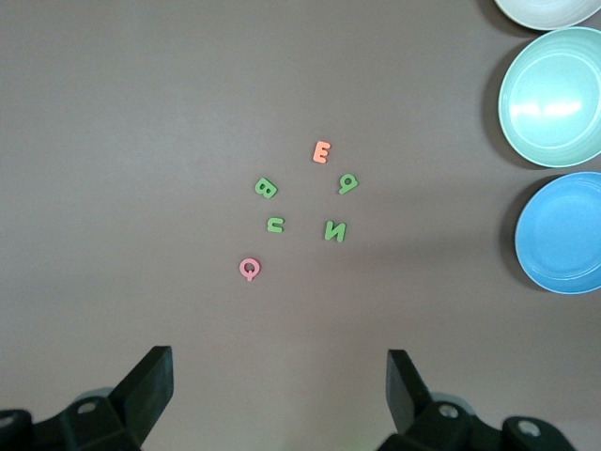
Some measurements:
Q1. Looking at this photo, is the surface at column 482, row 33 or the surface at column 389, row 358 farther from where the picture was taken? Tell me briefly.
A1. The surface at column 482, row 33 is the farther one.

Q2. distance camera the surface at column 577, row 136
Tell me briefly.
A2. It's about 56.1 centimeters away.

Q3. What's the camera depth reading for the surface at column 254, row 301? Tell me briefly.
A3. The surface at column 254, row 301 sits about 62.2 centimeters away.

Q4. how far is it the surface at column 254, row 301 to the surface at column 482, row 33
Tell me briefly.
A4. Looks like 55.2 centimeters.

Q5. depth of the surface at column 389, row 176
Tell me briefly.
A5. It's about 58.1 centimeters away.

